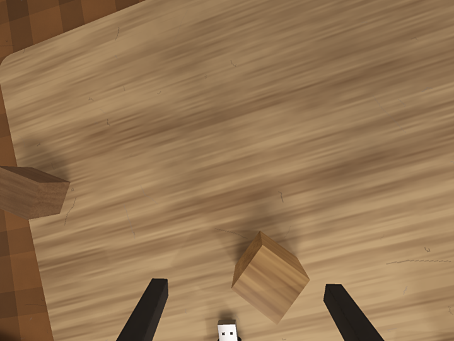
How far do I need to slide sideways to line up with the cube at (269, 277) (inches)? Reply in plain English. Centering the tool tip on the cube at (269, 277) calls for a sideways translation of 0.5 inches to the right.
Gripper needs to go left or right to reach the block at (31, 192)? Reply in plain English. In this image, the block at (31, 192) sits on the gripper's left.
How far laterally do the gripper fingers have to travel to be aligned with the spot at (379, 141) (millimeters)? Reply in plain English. Compared with the fingertips, the spot at (379, 141) sits off to the side by 87 millimeters to the right.
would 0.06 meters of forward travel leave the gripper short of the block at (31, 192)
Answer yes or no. no
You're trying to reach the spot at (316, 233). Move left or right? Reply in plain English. To line up with the spot at (316, 233), the gripper must shift right.
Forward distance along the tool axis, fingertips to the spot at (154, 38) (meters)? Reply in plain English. The along-axis distance from the fingertips to the spot at (154, 38) works out to 0.082 meters.
